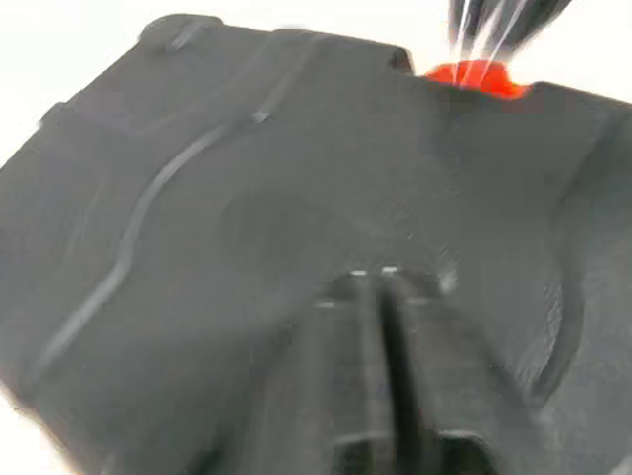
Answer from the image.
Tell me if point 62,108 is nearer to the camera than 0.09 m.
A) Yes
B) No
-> B)
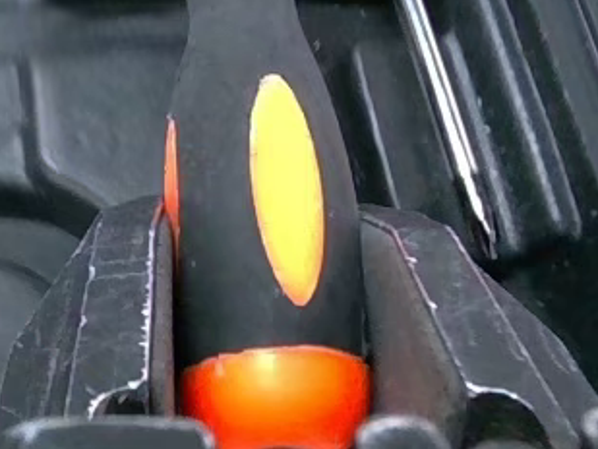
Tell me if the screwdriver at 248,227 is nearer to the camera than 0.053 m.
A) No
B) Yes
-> A)
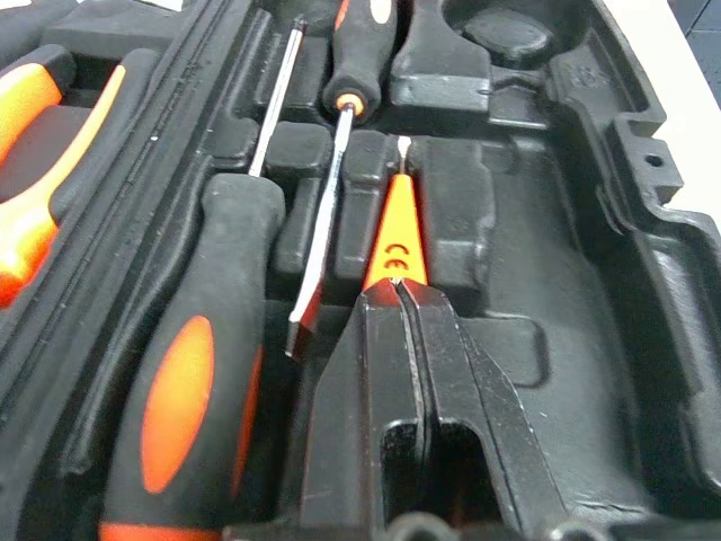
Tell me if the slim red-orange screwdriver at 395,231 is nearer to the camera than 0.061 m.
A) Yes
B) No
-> B)
